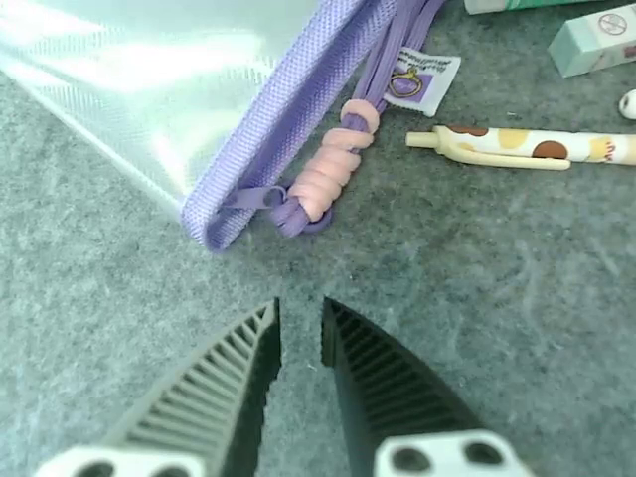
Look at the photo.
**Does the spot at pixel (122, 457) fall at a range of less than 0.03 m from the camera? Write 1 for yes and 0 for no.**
0

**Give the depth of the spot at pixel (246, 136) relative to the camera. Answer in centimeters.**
It's 12.8 cm away.

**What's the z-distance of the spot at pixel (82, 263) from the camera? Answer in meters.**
0.165 m.

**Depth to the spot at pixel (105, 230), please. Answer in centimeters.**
Around 16.8 cm.

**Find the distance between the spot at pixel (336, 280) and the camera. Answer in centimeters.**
Depth: 16.0 cm.

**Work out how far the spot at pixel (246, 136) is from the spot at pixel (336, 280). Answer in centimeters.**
About 6.1 cm.

